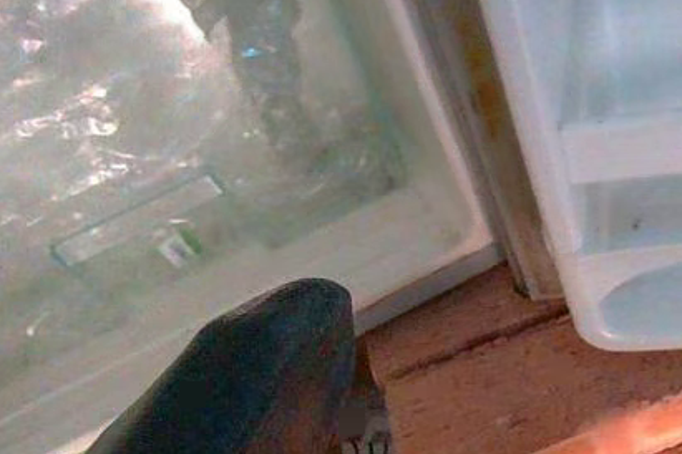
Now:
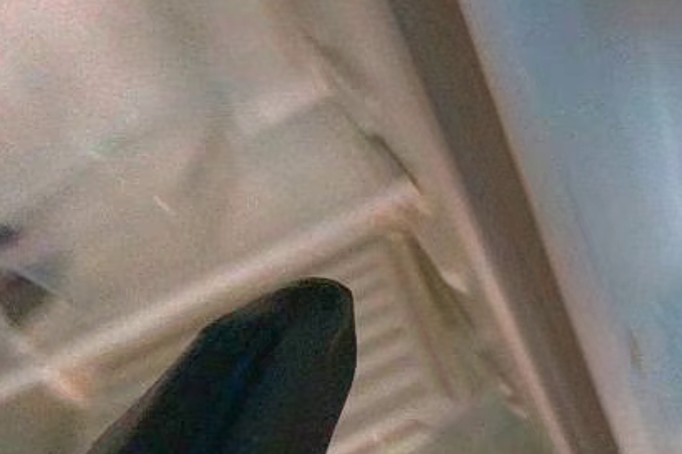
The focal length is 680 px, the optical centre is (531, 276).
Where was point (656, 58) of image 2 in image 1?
out of view
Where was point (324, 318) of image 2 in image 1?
on the gripper
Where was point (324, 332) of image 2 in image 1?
on the gripper
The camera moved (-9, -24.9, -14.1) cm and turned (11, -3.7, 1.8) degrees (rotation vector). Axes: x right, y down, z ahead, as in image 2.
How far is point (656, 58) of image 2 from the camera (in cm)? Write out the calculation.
Match in image 1: out of view, so can't triangulate
Depth ~ 20.6 cm
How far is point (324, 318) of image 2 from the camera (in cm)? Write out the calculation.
Match in image 1: it moves with the camera, so can't triangulate
Depth ~ 8.7 cm
